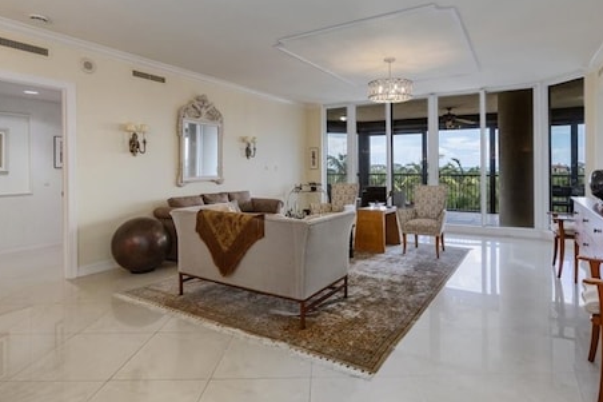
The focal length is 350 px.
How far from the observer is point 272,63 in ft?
16.7

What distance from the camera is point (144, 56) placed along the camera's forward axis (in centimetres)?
496

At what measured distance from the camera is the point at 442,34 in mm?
3765

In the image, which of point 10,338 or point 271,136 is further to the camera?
point 271,136

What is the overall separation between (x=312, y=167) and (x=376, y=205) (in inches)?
124

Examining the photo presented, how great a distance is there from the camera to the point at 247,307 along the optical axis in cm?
338

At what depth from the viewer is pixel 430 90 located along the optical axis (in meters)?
6.61

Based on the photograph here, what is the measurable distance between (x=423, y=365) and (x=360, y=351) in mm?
428

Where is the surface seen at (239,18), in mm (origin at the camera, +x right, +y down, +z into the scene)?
(-613, -1863, 3567)

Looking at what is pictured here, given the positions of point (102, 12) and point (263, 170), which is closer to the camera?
point (102, 12)

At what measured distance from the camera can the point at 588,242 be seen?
9.47 ft

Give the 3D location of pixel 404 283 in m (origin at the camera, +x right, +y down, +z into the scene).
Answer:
(1.17, 0.92, 3.87)

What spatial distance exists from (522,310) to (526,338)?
1.93ft

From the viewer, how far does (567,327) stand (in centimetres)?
271

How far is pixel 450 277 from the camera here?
4095 millimetres

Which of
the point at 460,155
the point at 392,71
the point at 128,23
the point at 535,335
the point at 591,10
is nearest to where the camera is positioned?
the point at 535,335

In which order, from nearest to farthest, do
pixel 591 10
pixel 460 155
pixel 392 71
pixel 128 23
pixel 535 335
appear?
1. pixel 535 335
2. pixel 591 10
3. pixel 128 23
4. pixel 392 71
5. pixel 460 155

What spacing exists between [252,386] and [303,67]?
14.5 feet

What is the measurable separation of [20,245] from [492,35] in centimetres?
773

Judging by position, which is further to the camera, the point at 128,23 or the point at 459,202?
the point at 459,202

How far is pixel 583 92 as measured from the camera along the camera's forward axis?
5448 millimetres

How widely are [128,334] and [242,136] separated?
14.9 feet

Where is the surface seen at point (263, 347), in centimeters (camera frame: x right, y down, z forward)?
(-26, 107, 266)
